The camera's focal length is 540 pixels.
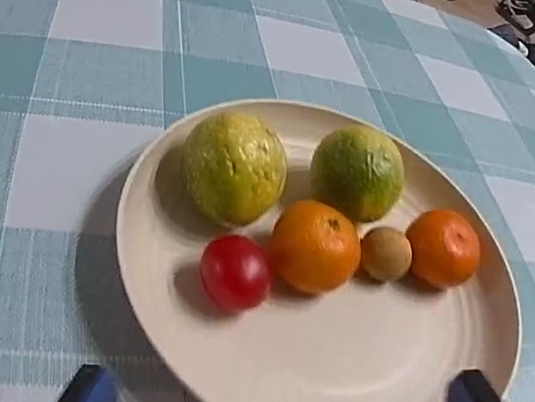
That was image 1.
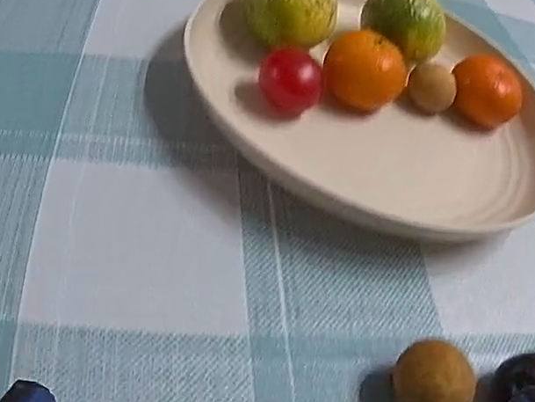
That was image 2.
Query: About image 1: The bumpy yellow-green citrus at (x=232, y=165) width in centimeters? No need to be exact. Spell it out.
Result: five centimetres
